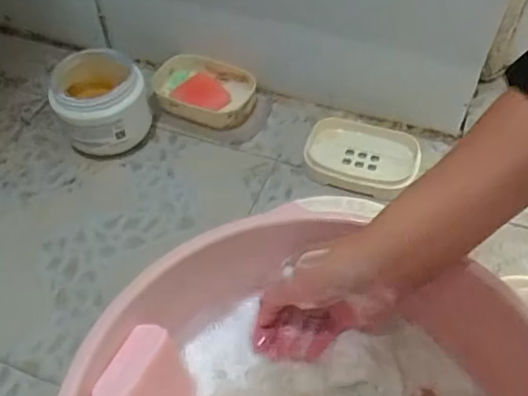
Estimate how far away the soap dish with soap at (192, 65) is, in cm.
65.8
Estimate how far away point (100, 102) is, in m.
0.553
